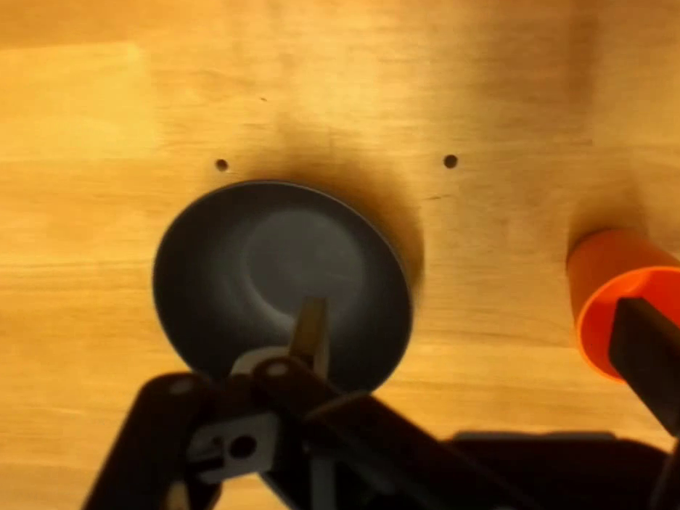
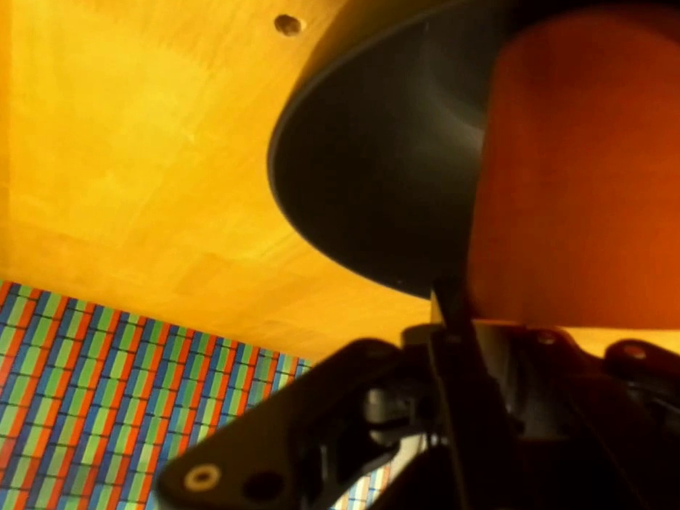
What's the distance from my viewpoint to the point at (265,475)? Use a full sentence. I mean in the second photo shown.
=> The z-distance from the camera to the point at (265,475) is 86 mm.
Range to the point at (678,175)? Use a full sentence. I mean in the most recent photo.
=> The point at (678,175) has a depth from the camera of 126 mm.
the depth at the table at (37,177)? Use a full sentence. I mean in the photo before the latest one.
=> The scene depth at the table at (37,177) is 423 mm.
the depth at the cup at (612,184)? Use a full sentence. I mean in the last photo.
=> The distance between the camera and the cup at (612,184) comes out to 127 mm.
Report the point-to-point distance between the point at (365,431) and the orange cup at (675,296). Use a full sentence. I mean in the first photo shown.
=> The segment joining the point at (365,431) and the orange cup at (675,296) has a length of 298 mm.
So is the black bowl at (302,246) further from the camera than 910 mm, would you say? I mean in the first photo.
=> no
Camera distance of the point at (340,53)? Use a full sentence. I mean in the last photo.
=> The distance between the lens and the point at (340,53) is 108 mm.
